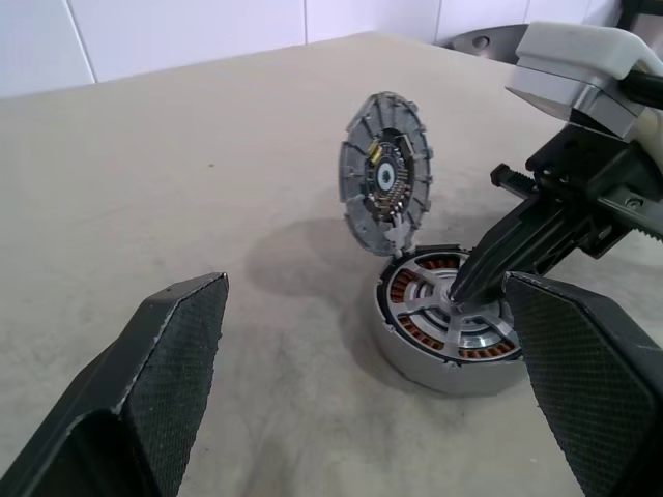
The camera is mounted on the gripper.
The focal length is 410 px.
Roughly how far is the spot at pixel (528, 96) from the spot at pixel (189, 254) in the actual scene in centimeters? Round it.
About 22 centimetres.

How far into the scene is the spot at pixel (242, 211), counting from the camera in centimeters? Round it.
About 32 centimetres.

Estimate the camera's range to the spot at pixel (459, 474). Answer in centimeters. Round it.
About 17 centimetres.

